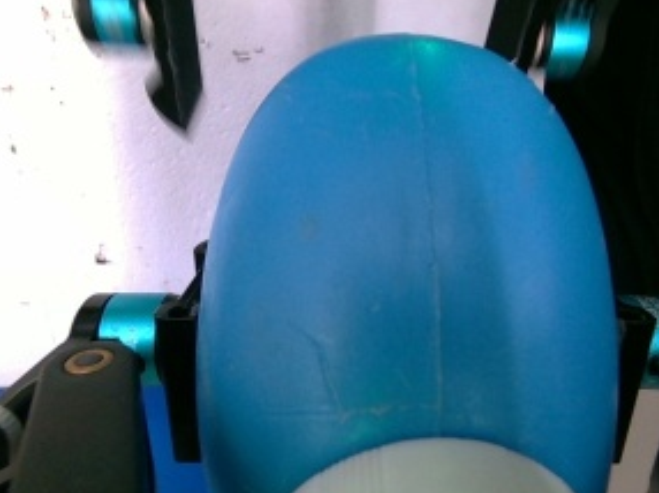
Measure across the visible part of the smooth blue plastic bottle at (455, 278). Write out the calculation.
Actual span ~ 5.7 cm
Edges: (204, 287), (607, 273)
Span in pixels = sqrt((607 - 204)**2 + (287 - 273)**2) = 403 px
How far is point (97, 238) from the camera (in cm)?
29.4
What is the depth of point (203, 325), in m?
0.072
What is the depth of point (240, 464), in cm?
6.5
